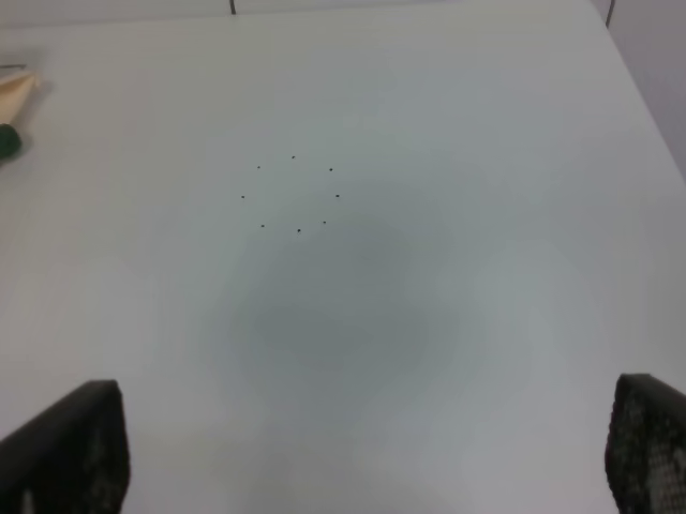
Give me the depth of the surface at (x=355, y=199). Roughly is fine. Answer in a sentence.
The estimated depth of the surface at (x=355, y=199) from the camera is 0.51 m.
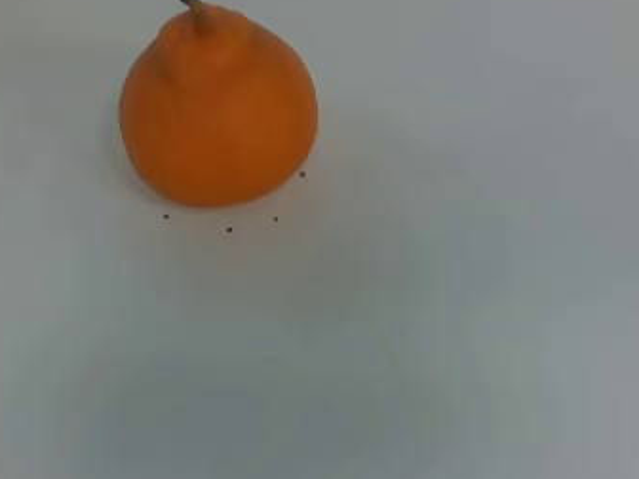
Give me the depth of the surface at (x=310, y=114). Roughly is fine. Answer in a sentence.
The estimated depth of the surface at (x=310, y=114) from the camera is 0.50 m.
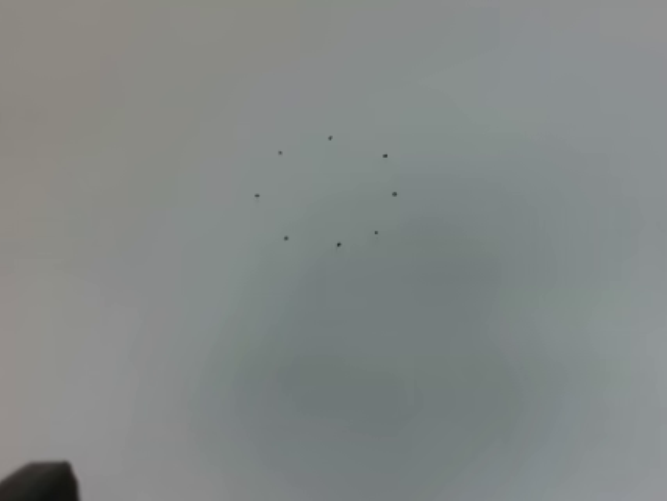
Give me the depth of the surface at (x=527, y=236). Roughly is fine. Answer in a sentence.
The estimated depth of the surface at (x=527, y=236) from the camera is 0.49 m.
